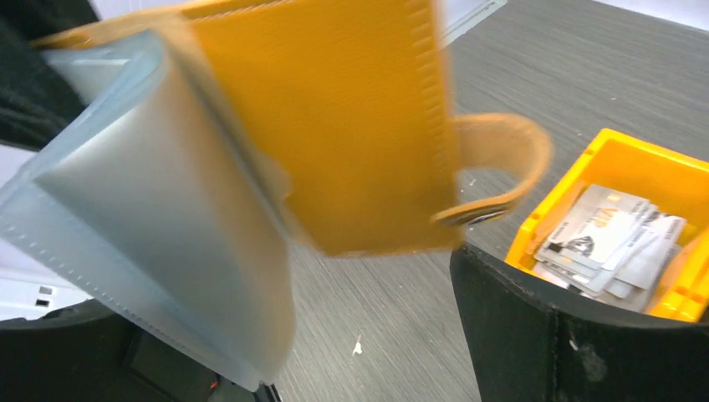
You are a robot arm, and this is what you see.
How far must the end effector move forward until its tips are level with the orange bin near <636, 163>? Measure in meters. 0.167
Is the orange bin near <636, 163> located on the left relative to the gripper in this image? no
